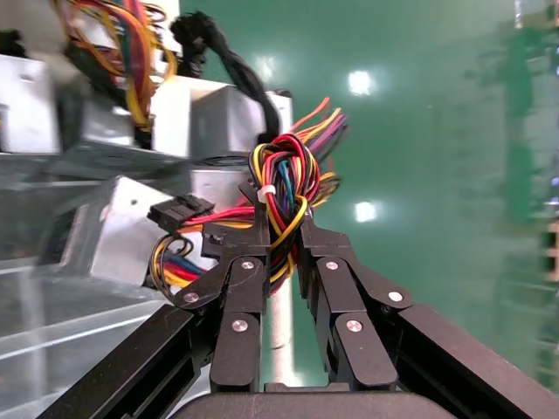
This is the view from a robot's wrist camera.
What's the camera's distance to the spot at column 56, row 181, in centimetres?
roughly 36.7 centimetres
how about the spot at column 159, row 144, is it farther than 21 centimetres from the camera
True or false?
true
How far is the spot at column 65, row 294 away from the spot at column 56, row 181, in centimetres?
roughly 12.1 centimetres
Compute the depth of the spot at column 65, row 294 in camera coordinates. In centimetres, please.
roughly 39.0 centimetres
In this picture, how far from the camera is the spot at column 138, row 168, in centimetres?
roughly 36.1 centimetres
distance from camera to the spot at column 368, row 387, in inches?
roughly 2.9 inches
